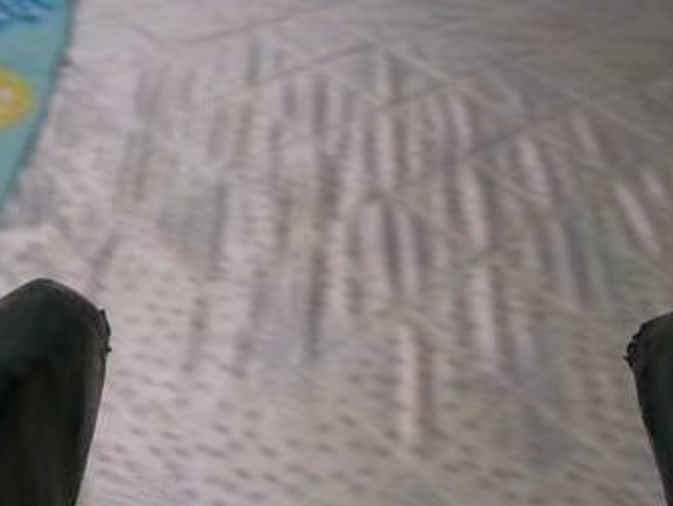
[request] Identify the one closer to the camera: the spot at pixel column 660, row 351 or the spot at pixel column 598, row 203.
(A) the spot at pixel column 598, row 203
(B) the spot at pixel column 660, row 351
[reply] (B) the spot at pixel column 660, row 351
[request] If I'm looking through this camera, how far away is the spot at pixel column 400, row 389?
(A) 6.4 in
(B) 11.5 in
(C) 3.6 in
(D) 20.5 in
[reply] (D) 20.5 in
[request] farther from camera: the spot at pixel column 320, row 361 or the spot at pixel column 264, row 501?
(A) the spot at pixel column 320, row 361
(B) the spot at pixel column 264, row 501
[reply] (A) the spot at pixel column 320, row 361
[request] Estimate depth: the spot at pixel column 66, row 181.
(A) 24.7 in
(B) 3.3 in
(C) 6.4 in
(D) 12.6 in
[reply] (A) 24.7 in
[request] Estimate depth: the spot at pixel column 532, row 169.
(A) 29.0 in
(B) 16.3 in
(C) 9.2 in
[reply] (A) 29.0 in
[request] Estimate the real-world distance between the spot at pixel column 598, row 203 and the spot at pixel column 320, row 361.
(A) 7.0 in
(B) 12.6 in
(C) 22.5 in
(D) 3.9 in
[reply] (B) 12.6 in
